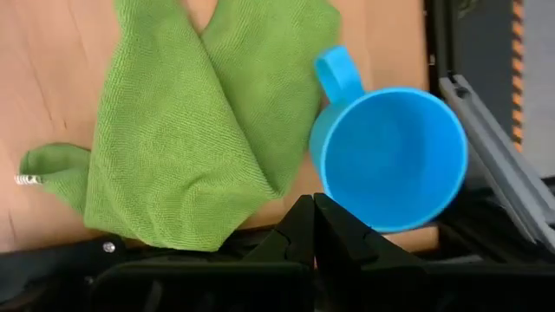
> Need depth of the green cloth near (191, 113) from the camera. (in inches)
8.5in.
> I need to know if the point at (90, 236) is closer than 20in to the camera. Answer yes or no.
Yes.
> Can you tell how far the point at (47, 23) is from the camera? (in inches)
9.0in.
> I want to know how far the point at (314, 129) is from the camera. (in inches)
9.1in.
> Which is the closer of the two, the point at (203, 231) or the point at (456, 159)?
The point at (456, 159).
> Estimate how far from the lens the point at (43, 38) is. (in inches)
9.1in.
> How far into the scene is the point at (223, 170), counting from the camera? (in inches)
8.9in.
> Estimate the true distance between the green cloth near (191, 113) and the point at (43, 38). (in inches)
5.7in.
